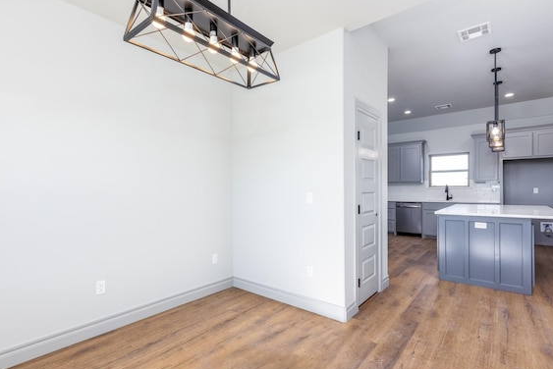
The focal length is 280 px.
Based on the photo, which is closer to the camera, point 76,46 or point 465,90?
point 76,46

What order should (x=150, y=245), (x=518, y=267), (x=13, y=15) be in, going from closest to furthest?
(x=13, y=15), (x=150, y=245), (x=518, y=267)

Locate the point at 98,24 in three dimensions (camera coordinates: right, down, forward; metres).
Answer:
(-1.60, -1.44, 2.55)

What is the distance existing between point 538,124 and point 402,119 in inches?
111

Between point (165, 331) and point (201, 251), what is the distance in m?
0.98

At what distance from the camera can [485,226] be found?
361cm

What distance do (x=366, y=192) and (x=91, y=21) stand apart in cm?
316

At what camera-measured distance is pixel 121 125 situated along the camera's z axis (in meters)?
2.67

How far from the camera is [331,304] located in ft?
9.16

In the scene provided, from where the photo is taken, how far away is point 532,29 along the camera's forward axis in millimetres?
3399

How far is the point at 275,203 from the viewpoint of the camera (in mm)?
3313

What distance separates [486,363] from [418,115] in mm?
6560

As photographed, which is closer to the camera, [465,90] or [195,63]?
[195,63]

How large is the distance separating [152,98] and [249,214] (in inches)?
67.5

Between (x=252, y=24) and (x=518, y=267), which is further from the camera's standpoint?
(x=518, y=267)

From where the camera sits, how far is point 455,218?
12.6ft

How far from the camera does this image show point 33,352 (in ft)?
6.94

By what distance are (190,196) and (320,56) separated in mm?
2088

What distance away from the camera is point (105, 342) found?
2359mm

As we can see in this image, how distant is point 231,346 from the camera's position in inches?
90.3

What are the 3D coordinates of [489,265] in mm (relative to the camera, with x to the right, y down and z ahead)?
(2707, 1034, 3586)

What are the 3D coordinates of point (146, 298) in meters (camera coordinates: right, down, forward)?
(-1.33, 1.17, 2.83)

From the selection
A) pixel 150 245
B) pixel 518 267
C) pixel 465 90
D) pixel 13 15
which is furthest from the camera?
pixel 465 90
